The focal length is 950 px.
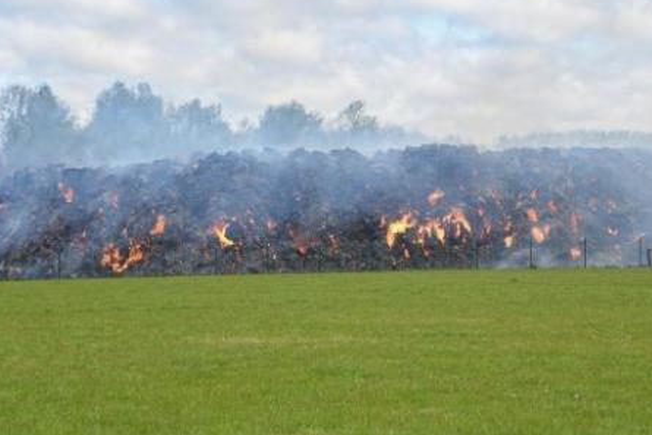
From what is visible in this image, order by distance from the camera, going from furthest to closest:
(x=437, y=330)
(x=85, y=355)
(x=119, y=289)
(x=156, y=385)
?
1. (x=119, y=289)
2. (x=437, y=330)
3. (x=85, y=355)
4. (x=156, y=385)

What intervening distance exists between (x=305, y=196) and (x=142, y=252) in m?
12.8

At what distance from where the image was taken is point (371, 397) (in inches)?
453

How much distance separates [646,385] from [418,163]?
5976 cm

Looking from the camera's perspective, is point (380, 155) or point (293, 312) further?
point (380, 155)

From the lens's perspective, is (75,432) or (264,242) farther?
(264,242)

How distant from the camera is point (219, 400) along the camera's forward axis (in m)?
11.5

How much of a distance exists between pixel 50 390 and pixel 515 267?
47.2 metres

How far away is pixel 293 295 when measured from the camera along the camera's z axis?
99.2 feet

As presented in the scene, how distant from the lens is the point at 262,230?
204 ft

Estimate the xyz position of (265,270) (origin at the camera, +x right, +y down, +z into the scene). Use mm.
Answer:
(-3659, 3217, 58213)

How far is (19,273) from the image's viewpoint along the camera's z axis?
56500 mm

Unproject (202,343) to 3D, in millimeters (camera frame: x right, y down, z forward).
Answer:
(-2210, 2265, 17216)

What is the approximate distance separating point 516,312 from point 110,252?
1609 inches

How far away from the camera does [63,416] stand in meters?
10.6

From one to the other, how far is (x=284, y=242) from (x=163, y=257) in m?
7.85

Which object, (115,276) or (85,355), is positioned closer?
(85,355)

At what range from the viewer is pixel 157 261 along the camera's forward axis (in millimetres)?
58613

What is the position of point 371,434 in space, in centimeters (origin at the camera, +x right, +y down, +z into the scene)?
(45, 214, 941)

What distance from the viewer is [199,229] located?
202ft

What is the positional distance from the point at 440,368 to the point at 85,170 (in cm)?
5932

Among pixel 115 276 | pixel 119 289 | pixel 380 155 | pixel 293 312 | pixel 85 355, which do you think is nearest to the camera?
pixel 85 355

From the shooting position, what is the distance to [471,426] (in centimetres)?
969
